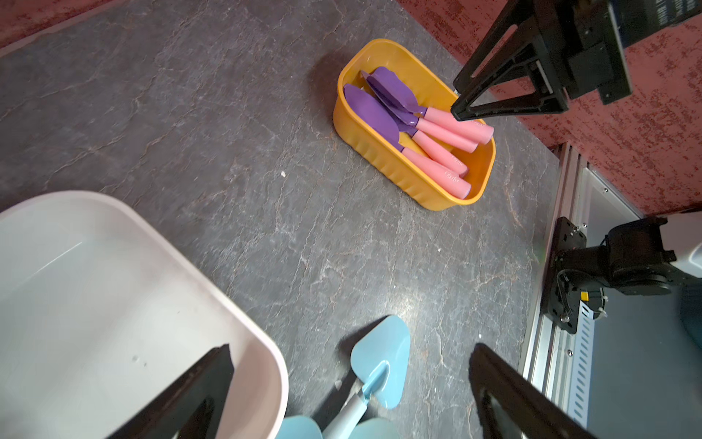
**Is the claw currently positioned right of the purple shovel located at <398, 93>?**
no

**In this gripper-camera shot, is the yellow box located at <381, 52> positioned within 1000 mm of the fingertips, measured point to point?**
yes

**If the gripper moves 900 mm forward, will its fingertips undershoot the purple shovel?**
no

